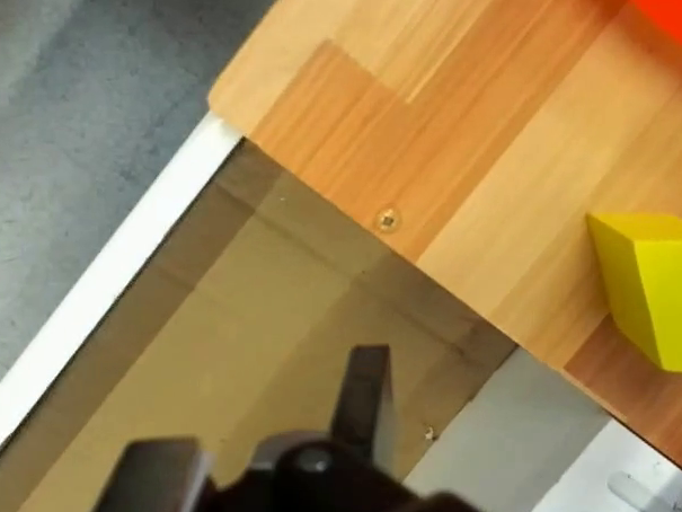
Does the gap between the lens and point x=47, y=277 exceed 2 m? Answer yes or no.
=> no
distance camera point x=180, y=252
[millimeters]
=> 351 mm
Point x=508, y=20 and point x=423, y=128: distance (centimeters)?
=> 4.1 cm
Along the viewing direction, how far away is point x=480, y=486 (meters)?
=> 0.321 m
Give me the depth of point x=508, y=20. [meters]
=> 0.245 m
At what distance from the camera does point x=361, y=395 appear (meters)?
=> 0.131 m
